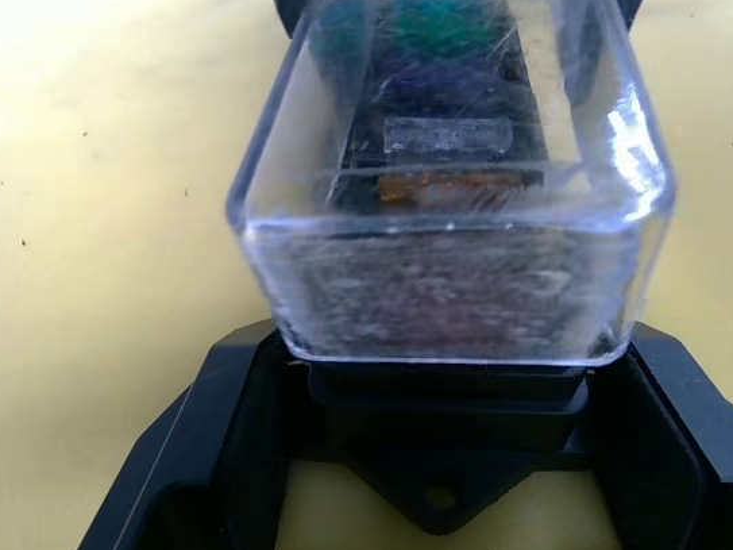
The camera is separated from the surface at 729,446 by 5.9 centimetres.
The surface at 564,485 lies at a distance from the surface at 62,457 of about 8.2 centimetres.
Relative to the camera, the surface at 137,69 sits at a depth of 17.4 centimetres.
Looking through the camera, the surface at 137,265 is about 11.7 centimetres away.
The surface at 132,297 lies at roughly 11.1 centimetres from the camera.
